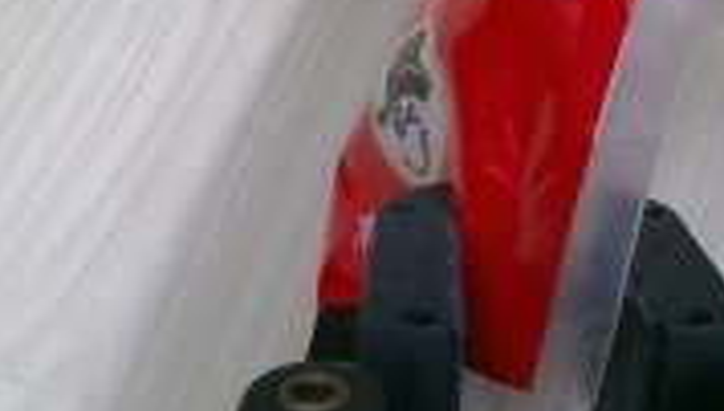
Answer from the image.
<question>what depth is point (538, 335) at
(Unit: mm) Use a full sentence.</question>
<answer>Seen from the camera, point (538, 335) lies at a depth of 97 millimeters.</answer>
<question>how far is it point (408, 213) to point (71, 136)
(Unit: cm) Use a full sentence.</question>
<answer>As the crow flies, point (408, 213) to point (71, 136) is 20.2 centimeters.</answer>
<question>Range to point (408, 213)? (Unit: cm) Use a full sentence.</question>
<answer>Point (408, 213) lies at roughly 11.2 centimeters from the camera.</answer>
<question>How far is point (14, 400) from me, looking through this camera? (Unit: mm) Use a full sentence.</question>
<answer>The depth of point (14, 400) is 258 millimeters.</answer>
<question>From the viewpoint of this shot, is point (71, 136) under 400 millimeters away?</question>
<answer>Yes.</answer>
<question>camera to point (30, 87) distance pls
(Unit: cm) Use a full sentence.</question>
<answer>Point (30, 87) lies at roughly 29.4 centimeters from the camera.</answer>
